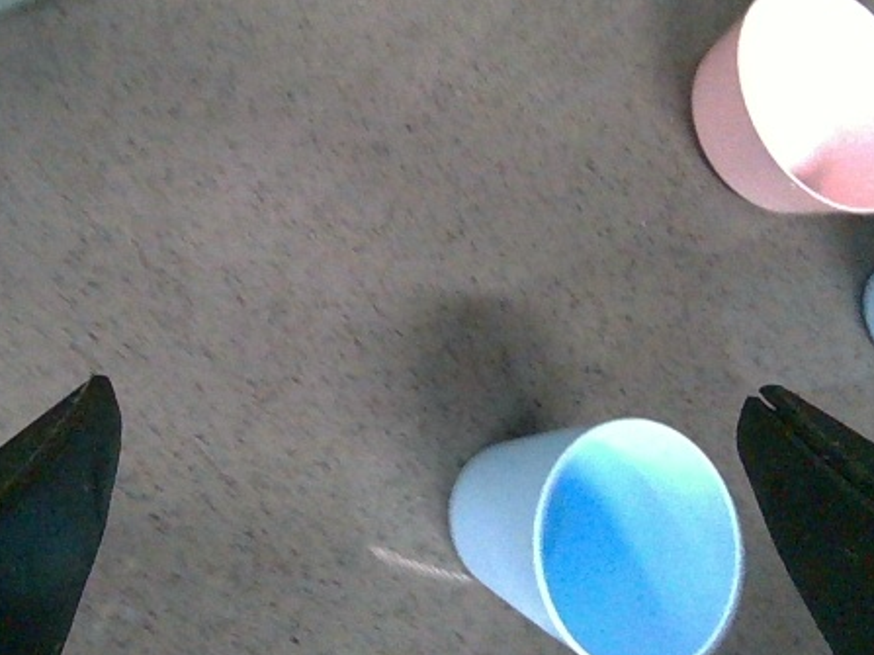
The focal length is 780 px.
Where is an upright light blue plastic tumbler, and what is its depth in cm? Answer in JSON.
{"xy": [609, 550], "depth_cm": 28.0}
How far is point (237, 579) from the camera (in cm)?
27.1
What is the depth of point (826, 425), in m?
0.088
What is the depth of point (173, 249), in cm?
29.5
